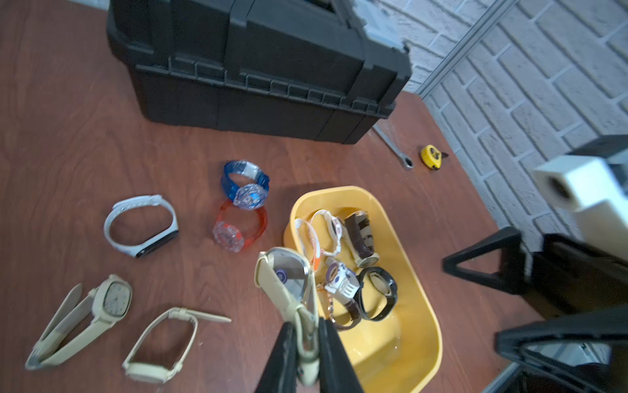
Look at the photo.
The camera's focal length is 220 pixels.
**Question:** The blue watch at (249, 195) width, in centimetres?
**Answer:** roughly 6.3 centimetres

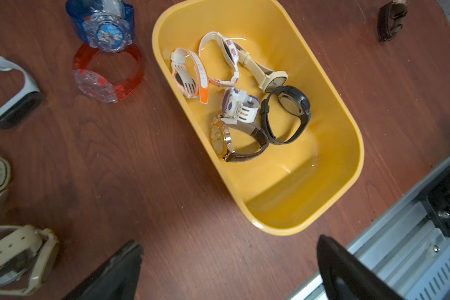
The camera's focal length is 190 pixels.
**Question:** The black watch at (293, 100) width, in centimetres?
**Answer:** roughly 6.3 centimetres

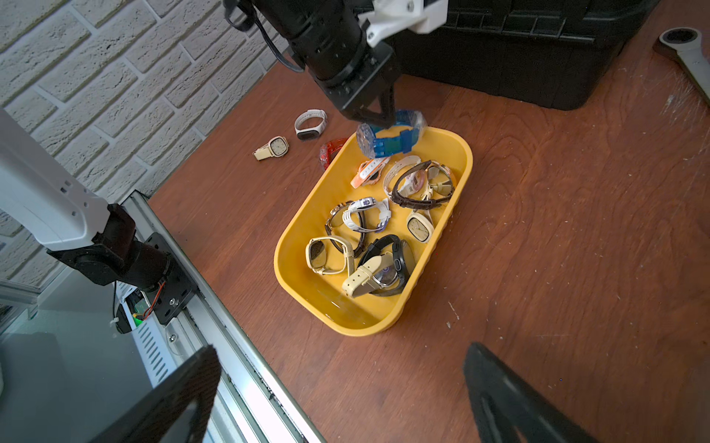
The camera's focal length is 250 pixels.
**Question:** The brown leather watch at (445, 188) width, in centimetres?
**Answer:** roughly 7.9 centimetres

